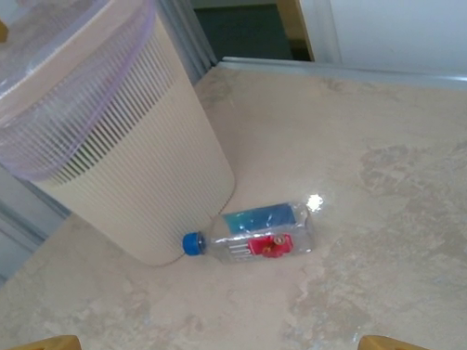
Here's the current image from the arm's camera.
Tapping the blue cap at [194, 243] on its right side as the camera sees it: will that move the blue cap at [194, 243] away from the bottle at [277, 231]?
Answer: yes
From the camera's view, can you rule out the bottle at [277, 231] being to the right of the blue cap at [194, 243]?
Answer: no
